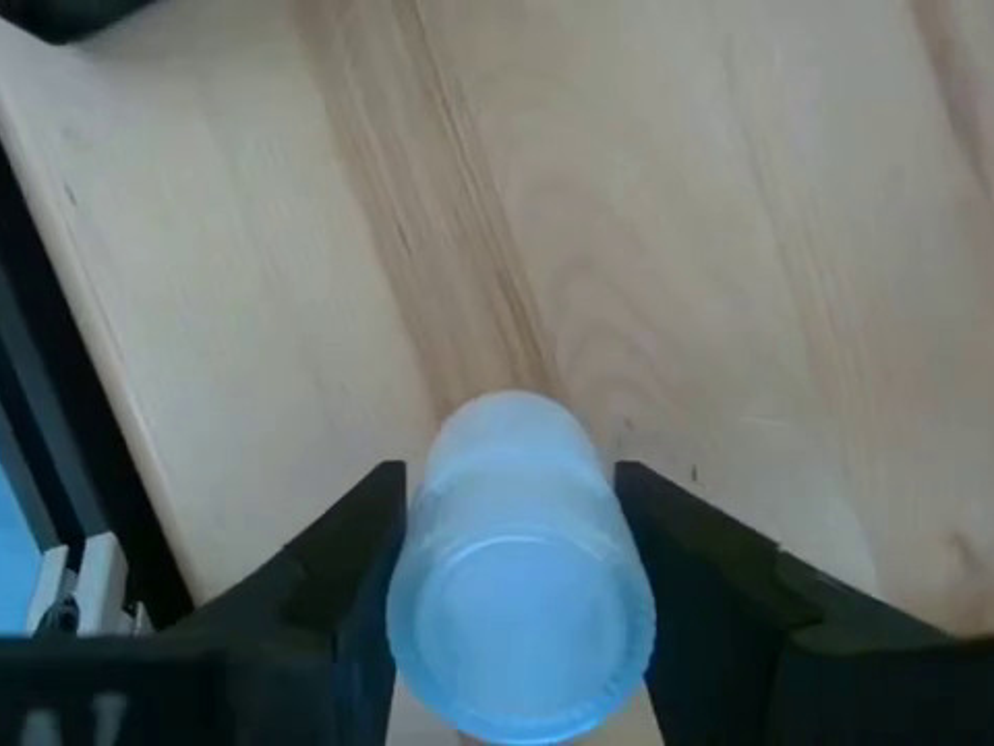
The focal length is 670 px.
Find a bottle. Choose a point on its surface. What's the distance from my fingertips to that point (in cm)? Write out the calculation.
Where the fingertips would meet: at (519, 486), depth ≈ 10.9 cm
Bottle: at (520, 589), depth ≈ 7.4 cm
Forward = object depth - fingertip depth = 7.4 - 10.9 = -3.5 cm
Right of the fingertips ≈ -0.3 cm
Down from the fingertips ≈ 0.6 cm
Distance = √(forward² + right² + down²) = √((-3.5)² + (-0.3)² + 0.6²) = 3.6 cm
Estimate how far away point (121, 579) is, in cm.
14.8
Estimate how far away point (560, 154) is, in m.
0.126
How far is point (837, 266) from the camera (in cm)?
12.2
